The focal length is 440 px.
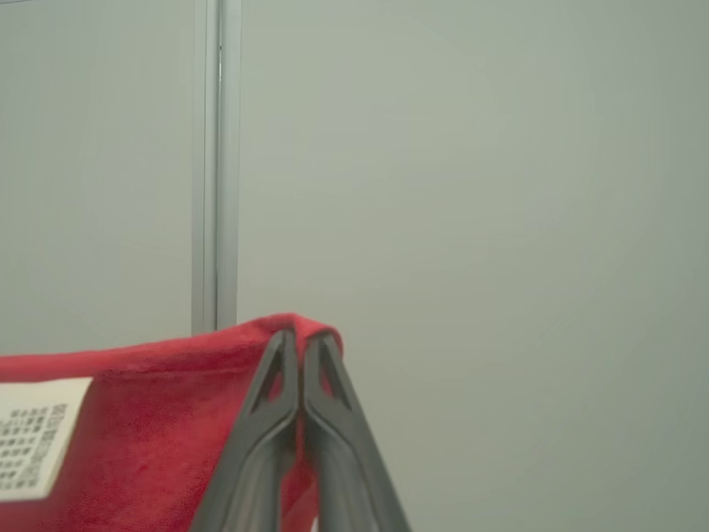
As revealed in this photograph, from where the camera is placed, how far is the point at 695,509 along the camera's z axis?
608 millimetres

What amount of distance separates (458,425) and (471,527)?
0.142 metres

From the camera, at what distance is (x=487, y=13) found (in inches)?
26.36

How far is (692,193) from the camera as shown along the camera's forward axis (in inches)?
25.17

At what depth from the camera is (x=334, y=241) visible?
65.6cm

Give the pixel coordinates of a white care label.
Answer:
(3,449)

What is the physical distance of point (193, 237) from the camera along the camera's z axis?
2.202ft

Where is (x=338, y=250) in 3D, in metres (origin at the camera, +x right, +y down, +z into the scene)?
(-0.027, -0.023, 0.655)

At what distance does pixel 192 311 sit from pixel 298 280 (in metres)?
0.176

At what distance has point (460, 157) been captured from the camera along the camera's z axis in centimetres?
65.6

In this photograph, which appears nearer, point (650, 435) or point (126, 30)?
point (650, 435)

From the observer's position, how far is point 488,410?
24.80 inches

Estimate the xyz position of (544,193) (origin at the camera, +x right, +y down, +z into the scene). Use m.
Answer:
(0.252, -0.096, 0.647)

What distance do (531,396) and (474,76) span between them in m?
0.448

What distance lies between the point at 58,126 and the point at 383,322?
2.057 feet

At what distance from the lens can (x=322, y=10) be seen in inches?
26.90
